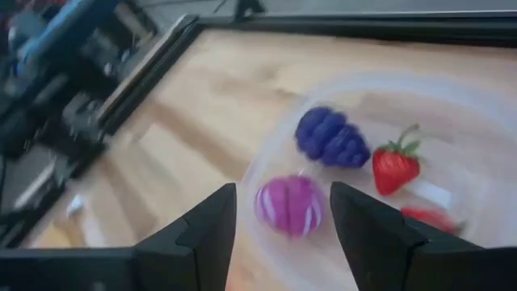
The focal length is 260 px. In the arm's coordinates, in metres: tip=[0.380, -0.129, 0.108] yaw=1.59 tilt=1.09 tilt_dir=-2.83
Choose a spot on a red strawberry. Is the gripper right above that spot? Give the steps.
Red strawberry: at (433, 217)
Spot straight below the gripper: (353, 260)
Gap right in the image ≈ 0.058 m
Gap up in the image ≈ 0.016 m
Image right, in the arm's axes = (cos(yaw), sin(yaw)) = (cos(1.59), sin(1.59)) = (-0.019, 1.000)
Image up, in the arm's axes = (-sin(yaw), cos(yaw)) = (-1.000, -0.019)
Move = gap right * image right + gap up * image up = 0.058 * (-0.019, 1.000) + 0.016 * (-1.000, -0.019) = (-0.017, 0.058) m
Target = tip + move = (0.380, -0.129) + (-0.017, 0.058) = (0.363, -0.071) m
Length of the move = sqrt((-0.017)^2 + 0.058^2) = 0.060 m
Lined up (within 0.02 m)? 0.060 >= 0.02, so no
